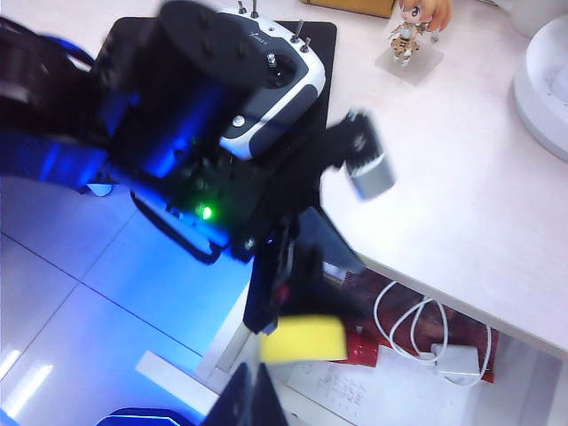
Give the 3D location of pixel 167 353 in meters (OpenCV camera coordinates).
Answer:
(-0.328, 0.382, 1.091)

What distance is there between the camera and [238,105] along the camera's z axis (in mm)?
206

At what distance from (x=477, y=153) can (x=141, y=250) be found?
105.9cm

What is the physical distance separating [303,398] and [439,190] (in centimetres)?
28.9

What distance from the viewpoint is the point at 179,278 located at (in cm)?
119.2

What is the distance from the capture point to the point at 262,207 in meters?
0.246

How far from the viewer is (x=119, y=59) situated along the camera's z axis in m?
0.192

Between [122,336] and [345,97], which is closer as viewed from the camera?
[345,97]

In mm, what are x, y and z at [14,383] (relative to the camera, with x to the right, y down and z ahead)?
(-745, 467, 1092)

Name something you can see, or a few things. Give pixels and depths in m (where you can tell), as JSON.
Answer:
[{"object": "coiled white cable", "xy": [418, 334]}, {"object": "red packet", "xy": [358, 348], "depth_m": 0.487}, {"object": "cleaning sponge", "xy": [303, 339], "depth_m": 0.471}]

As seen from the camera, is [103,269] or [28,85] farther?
[103,269]

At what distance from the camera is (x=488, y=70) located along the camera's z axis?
19.39 inches

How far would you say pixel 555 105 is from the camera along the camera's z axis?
400mm

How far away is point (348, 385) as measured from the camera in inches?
19.33

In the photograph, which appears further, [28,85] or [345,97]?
[345,97]

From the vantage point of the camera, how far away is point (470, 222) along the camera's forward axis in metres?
0.401

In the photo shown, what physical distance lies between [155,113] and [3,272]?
135.0cm

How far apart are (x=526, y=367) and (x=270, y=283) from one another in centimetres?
42.4
